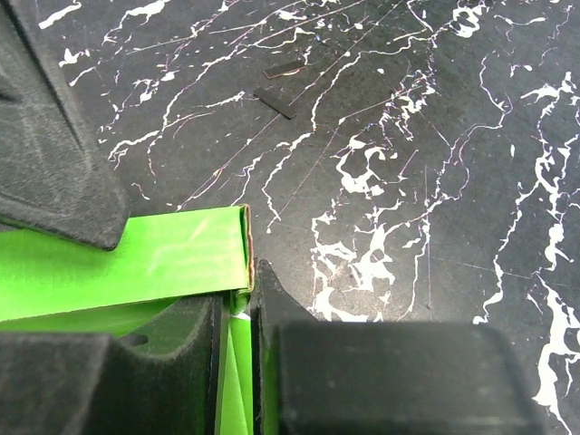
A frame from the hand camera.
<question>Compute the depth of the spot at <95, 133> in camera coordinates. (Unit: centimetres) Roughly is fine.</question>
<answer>about 21 centimetres</answer>
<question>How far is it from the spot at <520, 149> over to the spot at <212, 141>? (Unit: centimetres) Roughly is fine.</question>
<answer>about 20 centimetres</answer>
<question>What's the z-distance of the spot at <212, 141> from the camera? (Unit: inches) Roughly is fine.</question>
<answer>about 9 inches</answer>
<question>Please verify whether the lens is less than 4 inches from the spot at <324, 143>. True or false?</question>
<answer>false</answer>
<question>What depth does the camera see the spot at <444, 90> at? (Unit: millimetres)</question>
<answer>about 285 millimetres</answer>
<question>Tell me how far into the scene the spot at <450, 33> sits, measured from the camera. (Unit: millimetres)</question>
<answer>about 321 millimetres</answer>
